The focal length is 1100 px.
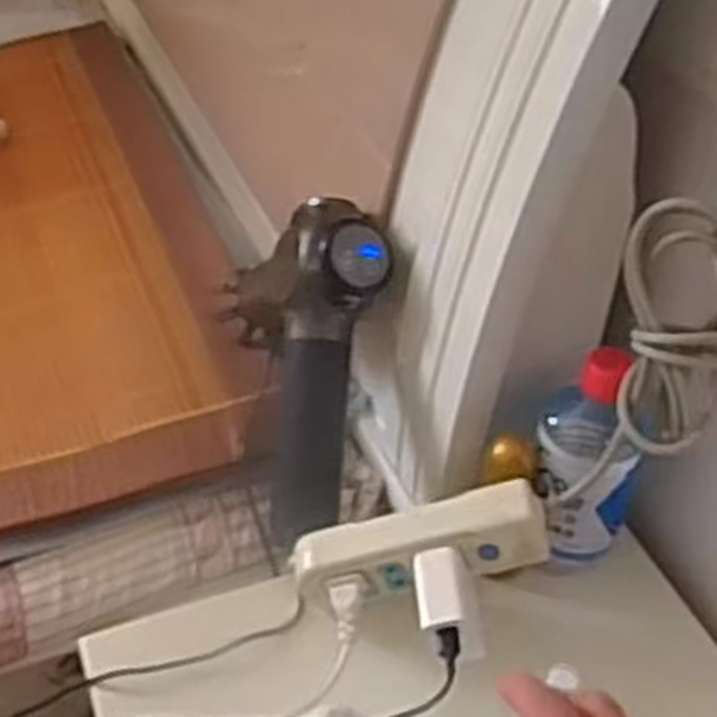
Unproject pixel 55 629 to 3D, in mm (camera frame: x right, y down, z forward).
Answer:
(-223, 196, 818)

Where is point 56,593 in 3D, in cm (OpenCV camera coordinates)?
(-22.6, 17.3, 83.1)

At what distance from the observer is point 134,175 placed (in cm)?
118.2

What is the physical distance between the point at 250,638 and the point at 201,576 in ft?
0.321

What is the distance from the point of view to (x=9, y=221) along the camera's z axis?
44.37 inches

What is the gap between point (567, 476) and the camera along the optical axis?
0.763m

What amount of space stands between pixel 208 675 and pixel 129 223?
0.518 metres

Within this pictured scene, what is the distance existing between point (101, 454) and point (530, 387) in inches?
13.59

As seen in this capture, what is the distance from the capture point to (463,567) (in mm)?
743

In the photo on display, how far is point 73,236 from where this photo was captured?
110.5 cm

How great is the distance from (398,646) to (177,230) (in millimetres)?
528

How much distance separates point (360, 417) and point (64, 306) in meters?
0.300

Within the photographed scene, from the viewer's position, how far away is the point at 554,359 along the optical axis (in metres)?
0.807

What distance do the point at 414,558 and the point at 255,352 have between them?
0.299m

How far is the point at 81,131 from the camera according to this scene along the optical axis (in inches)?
48.71

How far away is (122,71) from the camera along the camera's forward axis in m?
1.337

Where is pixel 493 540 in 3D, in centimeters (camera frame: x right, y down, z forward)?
(8.7, 11.8, 74.6)

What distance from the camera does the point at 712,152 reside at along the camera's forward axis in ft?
2.219
